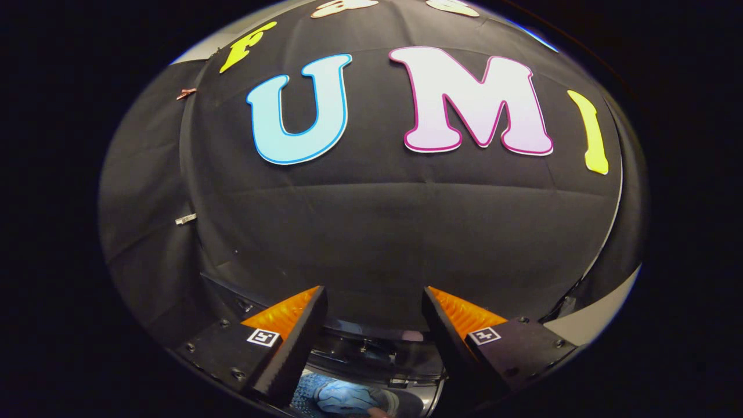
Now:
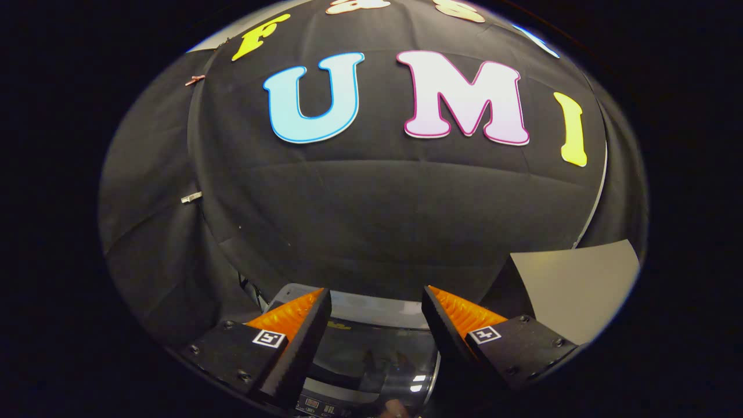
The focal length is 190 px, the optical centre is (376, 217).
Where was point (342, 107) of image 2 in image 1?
[329, 119]
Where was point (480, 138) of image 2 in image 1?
[497, 149]
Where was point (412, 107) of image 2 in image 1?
[412, 115]
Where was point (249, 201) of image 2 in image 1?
[241, 226]
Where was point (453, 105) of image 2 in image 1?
[462, 110]
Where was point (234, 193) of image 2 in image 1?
[226, 217]
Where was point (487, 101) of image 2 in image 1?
[503, 102]
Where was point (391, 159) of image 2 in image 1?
[390, 182]
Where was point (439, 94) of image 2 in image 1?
[444, 96]
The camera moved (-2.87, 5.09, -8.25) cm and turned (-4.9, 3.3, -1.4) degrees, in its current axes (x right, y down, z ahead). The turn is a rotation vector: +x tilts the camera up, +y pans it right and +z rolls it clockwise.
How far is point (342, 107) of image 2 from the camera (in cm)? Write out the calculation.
Match in image 1: (329, 119)
Lens distortion: too large to triangulate
Estimated depth ≈ 40.5 cm
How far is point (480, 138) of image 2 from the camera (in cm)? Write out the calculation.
Match in image 1: (497, 149)
Lens distortion: too large to triangulate
Estimated depth ≈ 38.9 cm
